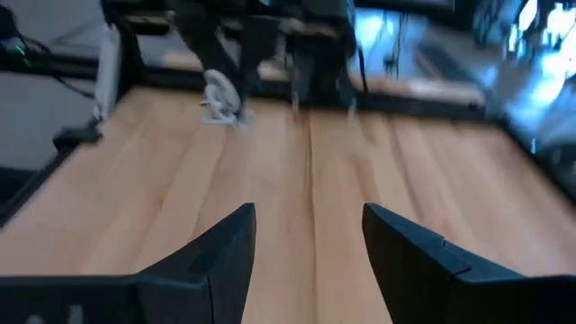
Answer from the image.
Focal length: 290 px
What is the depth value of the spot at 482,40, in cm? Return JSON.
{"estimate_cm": 385.3}
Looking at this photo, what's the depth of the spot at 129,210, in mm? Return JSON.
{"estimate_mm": 343}
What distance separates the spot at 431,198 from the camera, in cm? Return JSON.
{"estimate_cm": 41.1}
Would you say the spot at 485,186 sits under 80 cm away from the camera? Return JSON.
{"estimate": true}
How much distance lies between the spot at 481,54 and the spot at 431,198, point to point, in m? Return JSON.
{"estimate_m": 3.883}
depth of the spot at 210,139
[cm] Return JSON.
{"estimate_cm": 46.1}
